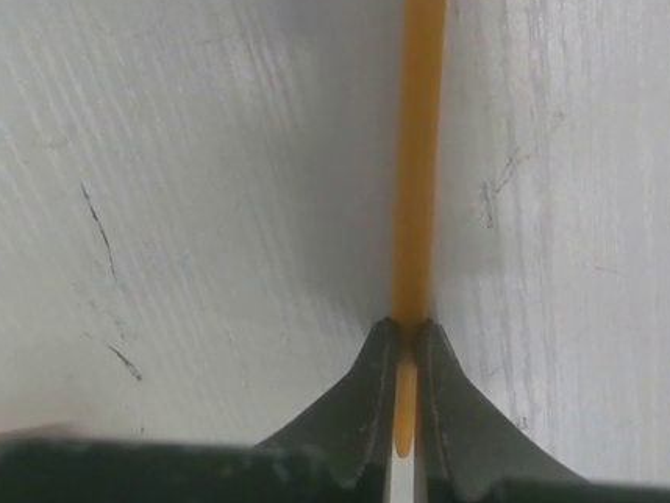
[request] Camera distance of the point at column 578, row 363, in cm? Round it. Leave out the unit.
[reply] 15
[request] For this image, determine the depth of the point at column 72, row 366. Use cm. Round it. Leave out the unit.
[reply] 16
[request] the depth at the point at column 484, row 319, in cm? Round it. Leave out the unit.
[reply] 14
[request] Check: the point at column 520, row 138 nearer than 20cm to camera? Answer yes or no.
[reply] Yes.
